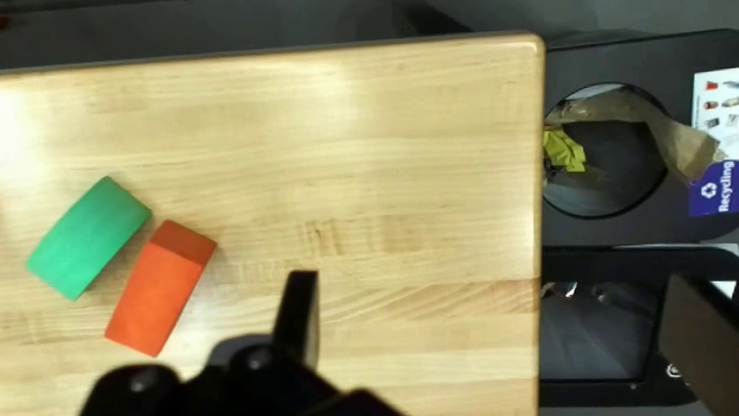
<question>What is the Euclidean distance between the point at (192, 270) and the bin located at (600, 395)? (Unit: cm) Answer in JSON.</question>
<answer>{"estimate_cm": 84.2}</answer>
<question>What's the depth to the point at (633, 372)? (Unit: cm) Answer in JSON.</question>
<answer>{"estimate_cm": 100.2}</answer>
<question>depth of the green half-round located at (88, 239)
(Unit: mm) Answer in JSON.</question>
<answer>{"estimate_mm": 372}</answer>
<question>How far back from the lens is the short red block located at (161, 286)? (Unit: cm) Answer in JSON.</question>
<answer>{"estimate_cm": 37.9}</answer>
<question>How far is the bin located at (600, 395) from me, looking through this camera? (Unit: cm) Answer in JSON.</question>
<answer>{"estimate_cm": 101.4}</answer>
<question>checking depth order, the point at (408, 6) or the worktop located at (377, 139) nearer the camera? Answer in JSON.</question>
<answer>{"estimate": "worktop located at (377, 139)"}</answer>
